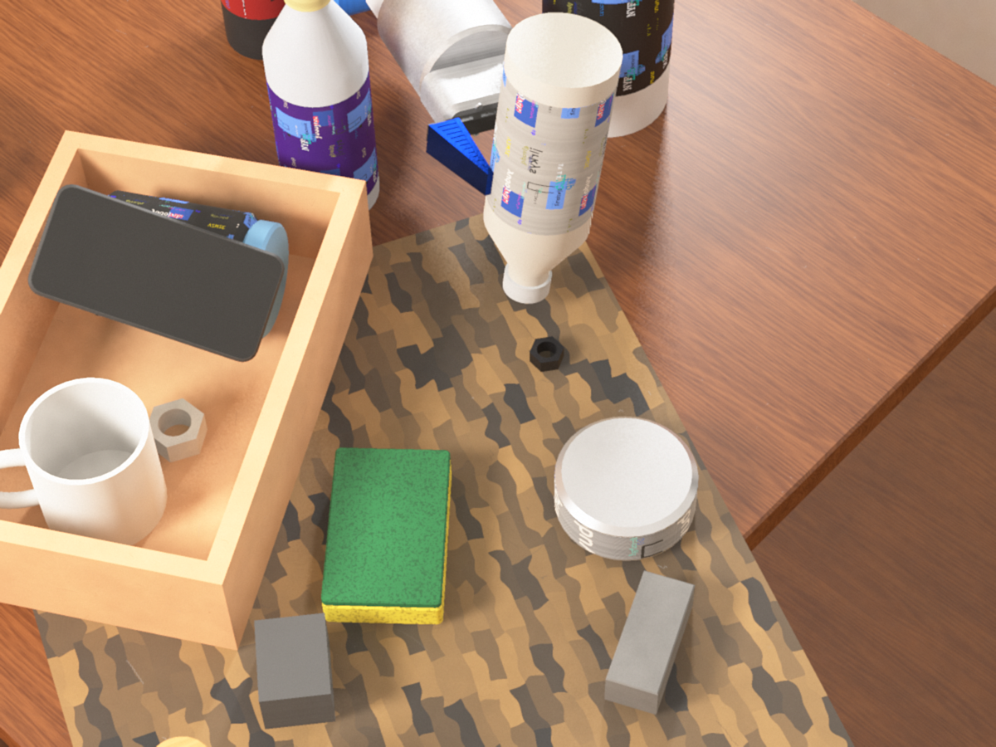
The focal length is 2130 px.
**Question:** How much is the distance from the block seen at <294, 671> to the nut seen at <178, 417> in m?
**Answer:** Around 0.21 m, point to point.

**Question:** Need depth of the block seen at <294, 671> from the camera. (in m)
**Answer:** Roughly 1.19 m.

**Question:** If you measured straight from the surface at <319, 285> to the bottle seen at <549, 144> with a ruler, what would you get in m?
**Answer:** Straight line: 0.17 m.

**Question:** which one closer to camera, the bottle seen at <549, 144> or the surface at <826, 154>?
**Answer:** The bottle seen at <549, 144>, it seems.

